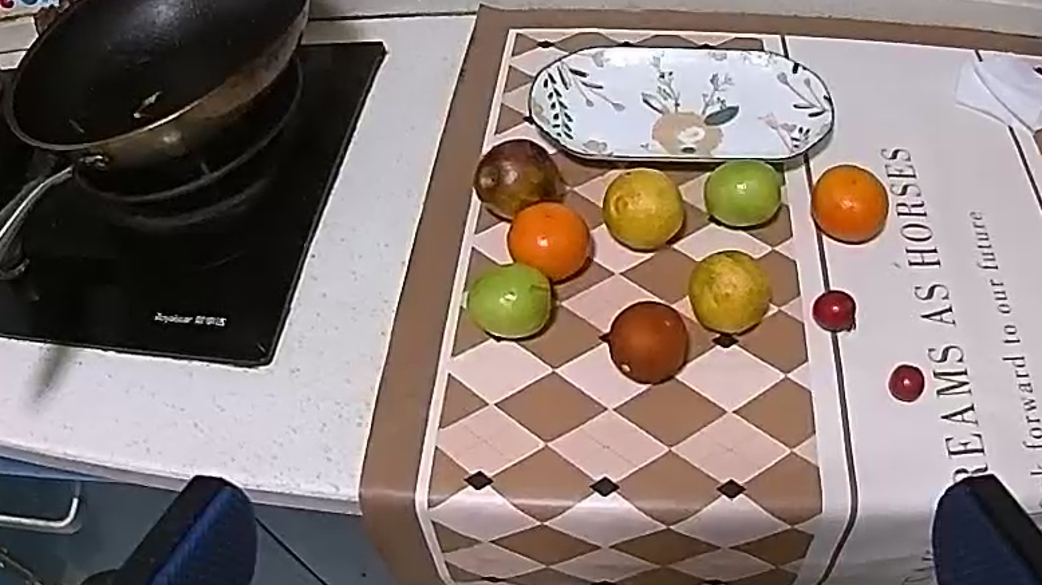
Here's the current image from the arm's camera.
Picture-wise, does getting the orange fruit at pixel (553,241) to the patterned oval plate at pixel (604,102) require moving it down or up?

Up.

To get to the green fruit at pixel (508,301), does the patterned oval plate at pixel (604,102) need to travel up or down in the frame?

Down.

